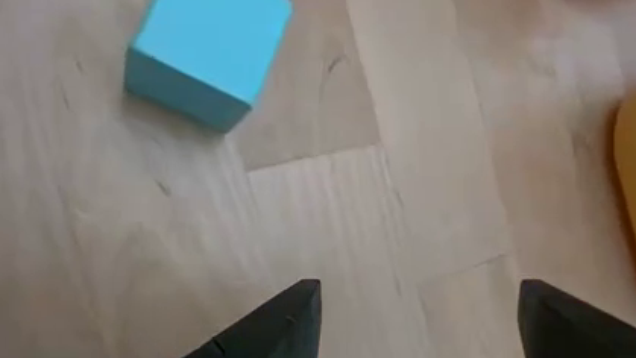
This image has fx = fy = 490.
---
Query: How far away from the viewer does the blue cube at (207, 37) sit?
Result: 11.8 centimeters
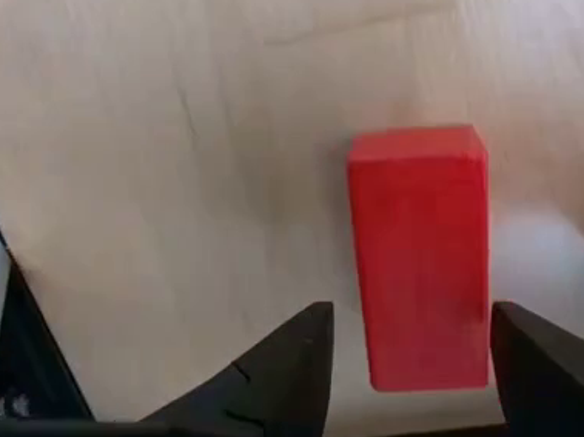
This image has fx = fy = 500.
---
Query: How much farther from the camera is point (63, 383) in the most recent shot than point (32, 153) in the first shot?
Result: 5.0 centimeters
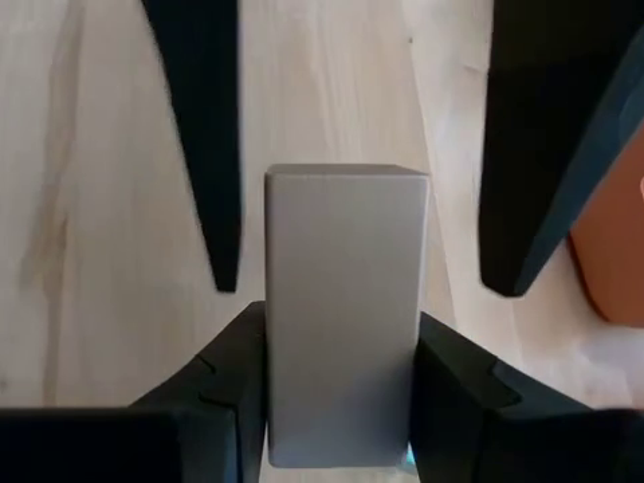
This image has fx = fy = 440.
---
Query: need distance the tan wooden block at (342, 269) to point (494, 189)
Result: 4.9 centimeters
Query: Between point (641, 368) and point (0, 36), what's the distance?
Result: 40.8 centimeters
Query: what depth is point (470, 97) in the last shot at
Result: 29.8 centimeters
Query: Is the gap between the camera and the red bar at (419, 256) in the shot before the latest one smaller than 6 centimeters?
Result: No
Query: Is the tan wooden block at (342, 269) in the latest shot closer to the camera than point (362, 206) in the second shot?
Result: Yes
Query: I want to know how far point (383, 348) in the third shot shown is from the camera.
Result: 8.5 centimeters
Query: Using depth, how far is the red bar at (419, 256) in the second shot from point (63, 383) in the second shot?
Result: 13.5 centimeters
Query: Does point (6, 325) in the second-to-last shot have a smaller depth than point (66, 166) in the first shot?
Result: No
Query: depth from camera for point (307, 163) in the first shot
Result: 15.5 centimeters
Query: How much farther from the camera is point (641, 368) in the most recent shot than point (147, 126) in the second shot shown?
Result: 16.8 centimeters
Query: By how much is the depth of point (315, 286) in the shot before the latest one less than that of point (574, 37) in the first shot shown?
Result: 6.5 centimeters
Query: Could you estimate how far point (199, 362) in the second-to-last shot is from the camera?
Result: 16.5 centimeters
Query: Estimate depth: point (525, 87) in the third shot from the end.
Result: 19.6 centimeters
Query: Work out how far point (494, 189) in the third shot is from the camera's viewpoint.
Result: 10.7 centimeters
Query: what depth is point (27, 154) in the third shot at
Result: 15.4 centimeters
